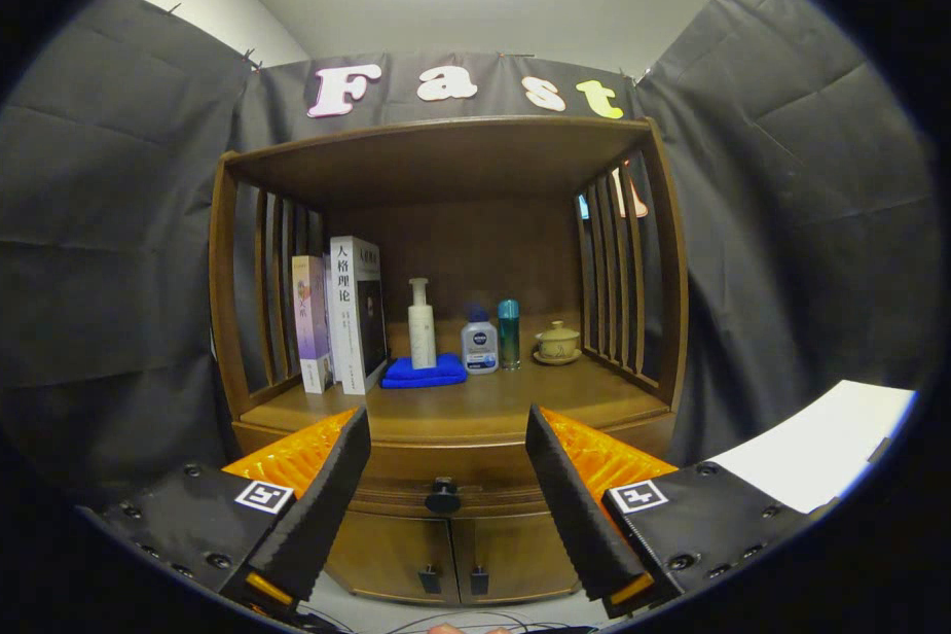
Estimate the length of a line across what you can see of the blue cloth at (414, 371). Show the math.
Real span ≈ 12.4 cm
Edge pixels: (385, 375), (463, 367)
Apparent span = sqrt((463 - 385)^2 + (375 - 367)^2) = 78 px
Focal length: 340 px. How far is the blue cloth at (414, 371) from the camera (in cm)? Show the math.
Distance from the camera = focal length * real span / apparent span = 340 * 12.4 / 78 = 54.1 cm
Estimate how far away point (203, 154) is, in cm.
82.1
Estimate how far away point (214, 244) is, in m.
0.332
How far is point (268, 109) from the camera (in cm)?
103.2
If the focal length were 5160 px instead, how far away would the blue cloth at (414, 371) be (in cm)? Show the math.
Distance from the camera = focal length * real span / apparent span = 5160 * 12.4 / 78 = 820.3 cm
